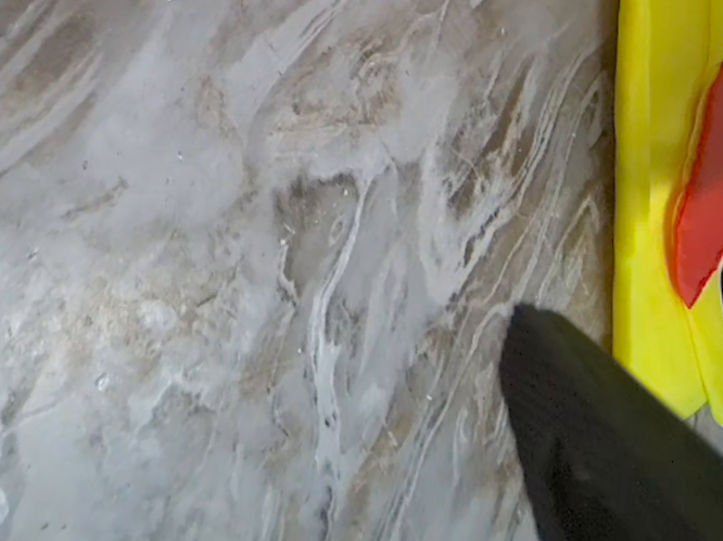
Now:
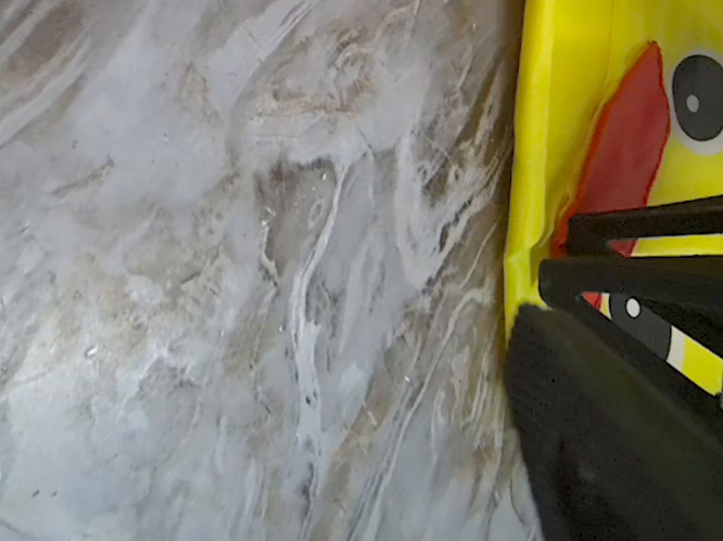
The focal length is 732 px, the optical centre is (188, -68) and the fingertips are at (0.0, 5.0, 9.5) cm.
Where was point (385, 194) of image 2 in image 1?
[409, 209]
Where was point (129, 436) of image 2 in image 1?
[142, 465]
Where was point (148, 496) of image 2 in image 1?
[161, 525]
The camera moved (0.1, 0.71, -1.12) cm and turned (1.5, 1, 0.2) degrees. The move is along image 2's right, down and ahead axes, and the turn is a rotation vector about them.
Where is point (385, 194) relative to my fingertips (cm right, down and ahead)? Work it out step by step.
In image 1: (409, 209)
Lens distortion: small
Without the rotation = (409, 209) rotated by (-1.5, -1, -0.2) degrees = (398, 229)
Parallax in y = 229 − 194 = 35 px
Pixels from centre = 229 − (-68) = 297 px
Depth = (focal length × move down − pixels from centre × move ahead) ÷ parallax = (732 × 0.71 − 297 × (-1.12)) ÷ 35 = (519.72 − (-332.64)) ÷ 35 = 852.36 ÷ 35 = 24.4 cm
Right of the camera ≈ 6.6 cm
Down from the camera ≈ 8.2 cm
From the fingertips = (right, down, depth) − fingertips = (6.6, 8.2, 24.4) − (0.0, 5.0, 9.5) = (6.6, 3.2, 14.9) cm
If I closed now, would that point be between the fingertips? no
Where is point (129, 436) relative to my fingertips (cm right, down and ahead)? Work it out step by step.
In image 1: (142, 465)
Lens distortion: small
Without the rotation = (142, 465) rotated by (-1.5, -1, -0.2) degrees = (130, 496)
Parallax in y = 496 − 436 = 60 px
Pixels from centre = 496 − (-68) = 564 px
Depth = (focal length × move down − pixels from centre × move ahead) ÷ parallax = (732 × 0.71 − 564 × (-1.12)) ÷ 60 = (519.72 − (-631.68)) ÷ 60 = 1151.4 ÷ 60 = 19.2 cm
Right of the camera ≈ -1.5 cm
Down from the camera ≈ 12.4 cm
From the fingertips = (right, down, depth) − fingertips = (-1.5, 12.4, 19.2) − (0.0, 5.0, 9.5) = (-1.5, 7.4, 9.7) cm
If I closed now, would that point be between the fingertips? no
